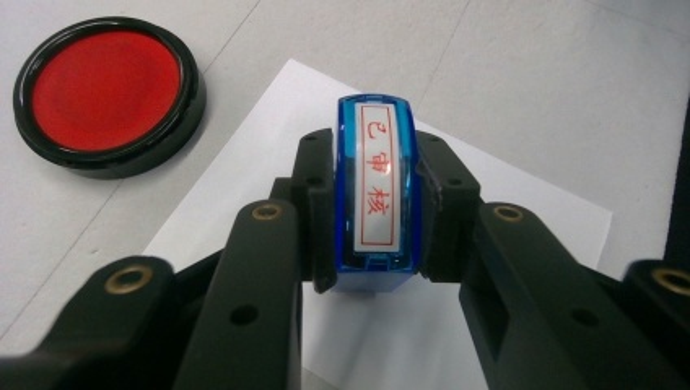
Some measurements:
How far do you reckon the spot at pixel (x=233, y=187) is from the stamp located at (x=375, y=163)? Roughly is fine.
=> approx. 3 in
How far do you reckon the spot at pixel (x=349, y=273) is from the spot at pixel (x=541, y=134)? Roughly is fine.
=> approx. 4 in
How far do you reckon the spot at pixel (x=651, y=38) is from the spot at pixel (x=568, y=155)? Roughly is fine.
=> approx. 3 in
